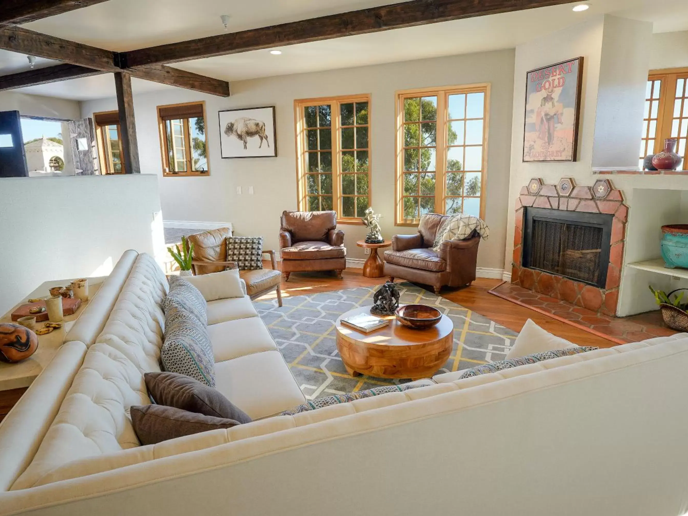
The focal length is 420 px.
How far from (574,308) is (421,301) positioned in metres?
1.52

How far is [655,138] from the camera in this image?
14.7 feet

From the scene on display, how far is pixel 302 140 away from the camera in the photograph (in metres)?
6.31

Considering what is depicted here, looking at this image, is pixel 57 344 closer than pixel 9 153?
Yes

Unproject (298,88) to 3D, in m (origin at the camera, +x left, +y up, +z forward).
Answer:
(0.65, 2.46, 6.10)

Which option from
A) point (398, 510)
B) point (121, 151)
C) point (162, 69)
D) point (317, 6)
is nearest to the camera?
point (398, 510)

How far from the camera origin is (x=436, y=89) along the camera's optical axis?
530 centimetres

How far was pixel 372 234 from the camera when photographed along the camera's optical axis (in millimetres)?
5571

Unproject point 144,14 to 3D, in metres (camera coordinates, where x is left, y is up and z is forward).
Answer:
(1.70, 2.09, 3.67)

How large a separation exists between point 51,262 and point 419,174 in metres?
4.28

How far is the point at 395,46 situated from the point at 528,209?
94.1 inches

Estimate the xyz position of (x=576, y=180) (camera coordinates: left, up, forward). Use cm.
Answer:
(-235, 78, 415)

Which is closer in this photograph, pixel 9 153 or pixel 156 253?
pixel 156 253

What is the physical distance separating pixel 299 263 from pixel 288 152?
192cm

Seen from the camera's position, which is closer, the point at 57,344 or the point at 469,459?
the point at 469,459

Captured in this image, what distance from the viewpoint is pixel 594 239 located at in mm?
4042

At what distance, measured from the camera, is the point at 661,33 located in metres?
4.24

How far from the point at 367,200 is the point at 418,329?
11.5ft

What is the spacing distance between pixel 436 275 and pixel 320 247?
1614 millimetres

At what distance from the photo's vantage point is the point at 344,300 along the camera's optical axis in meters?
4.62

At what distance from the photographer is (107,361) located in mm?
1447

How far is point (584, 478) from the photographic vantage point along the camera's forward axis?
1238mm

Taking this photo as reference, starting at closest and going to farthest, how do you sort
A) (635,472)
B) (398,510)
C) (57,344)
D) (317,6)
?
1. (398,510)
2. (635,472)
3. (57,344)
4. (317,6)
